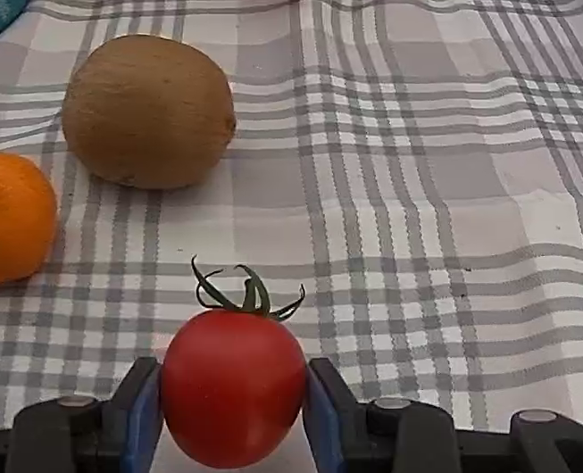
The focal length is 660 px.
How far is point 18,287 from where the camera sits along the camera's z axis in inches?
8.08

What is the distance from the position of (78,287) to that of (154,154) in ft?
0.16

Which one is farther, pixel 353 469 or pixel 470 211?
pixel 470 211

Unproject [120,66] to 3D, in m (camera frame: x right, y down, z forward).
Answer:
(-0.055, -0.055, 0.208)

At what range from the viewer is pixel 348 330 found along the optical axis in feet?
0.65

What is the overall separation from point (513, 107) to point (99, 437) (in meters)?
0.22

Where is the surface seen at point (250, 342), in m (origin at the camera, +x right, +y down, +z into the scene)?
(-0.008, 0.021, 0.132)

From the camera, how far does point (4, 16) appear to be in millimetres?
285

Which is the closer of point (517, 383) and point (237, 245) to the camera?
point (517, 383)

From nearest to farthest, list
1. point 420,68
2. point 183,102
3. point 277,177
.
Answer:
point 183,102, point 277,177, point 420,68

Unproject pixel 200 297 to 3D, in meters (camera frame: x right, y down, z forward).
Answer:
(-0.028, 0.019, 0.206)

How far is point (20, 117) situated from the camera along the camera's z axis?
259 millimetres

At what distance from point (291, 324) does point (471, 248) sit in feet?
0.22

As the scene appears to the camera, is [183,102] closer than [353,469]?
No

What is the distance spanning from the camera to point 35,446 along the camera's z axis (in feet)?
0.26

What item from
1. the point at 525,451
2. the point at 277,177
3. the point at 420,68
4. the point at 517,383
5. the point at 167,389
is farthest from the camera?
the point at 420,68

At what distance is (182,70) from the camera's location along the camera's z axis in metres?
0.21

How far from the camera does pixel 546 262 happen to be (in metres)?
0.21

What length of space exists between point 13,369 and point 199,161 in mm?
90

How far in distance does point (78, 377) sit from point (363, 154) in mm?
128

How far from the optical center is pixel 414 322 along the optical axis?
0.20 meters

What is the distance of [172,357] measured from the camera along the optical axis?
0.13 m

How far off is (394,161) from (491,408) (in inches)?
3.95
